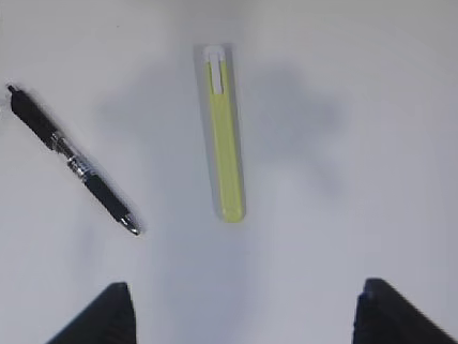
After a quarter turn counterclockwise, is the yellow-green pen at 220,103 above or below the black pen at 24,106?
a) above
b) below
a
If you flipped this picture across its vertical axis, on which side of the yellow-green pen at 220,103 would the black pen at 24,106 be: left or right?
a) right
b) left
a
